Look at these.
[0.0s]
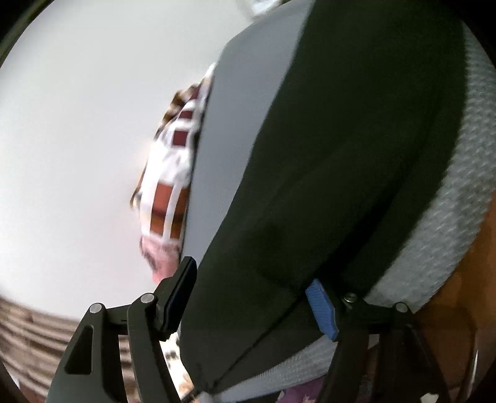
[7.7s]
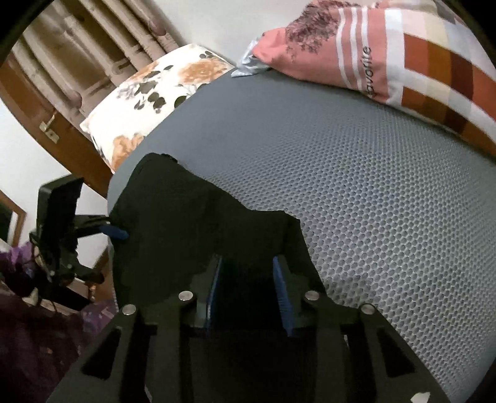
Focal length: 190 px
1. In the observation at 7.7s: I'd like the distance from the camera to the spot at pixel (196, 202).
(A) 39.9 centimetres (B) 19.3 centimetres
B
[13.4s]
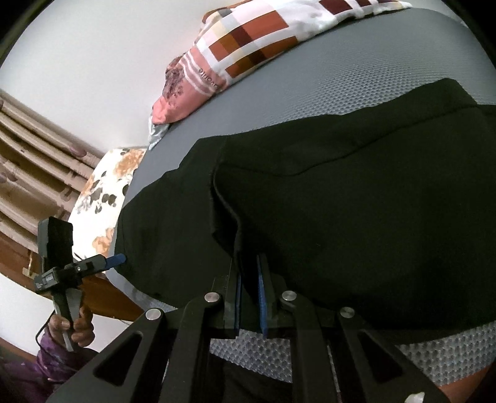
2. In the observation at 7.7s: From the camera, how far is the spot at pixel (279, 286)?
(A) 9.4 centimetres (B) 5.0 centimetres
A
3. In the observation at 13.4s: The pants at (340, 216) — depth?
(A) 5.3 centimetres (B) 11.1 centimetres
B
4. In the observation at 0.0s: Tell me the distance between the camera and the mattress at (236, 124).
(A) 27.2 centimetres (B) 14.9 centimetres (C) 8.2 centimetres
A
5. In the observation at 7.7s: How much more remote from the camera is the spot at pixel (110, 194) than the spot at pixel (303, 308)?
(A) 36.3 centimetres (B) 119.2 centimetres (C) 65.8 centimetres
A
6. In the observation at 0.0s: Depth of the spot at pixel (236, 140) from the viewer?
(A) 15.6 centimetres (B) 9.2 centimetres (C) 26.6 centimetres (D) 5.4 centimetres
C
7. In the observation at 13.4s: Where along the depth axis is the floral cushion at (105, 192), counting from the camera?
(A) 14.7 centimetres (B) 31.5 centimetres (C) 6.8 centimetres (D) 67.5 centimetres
D
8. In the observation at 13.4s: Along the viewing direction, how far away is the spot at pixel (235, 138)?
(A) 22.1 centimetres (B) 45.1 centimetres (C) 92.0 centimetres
A
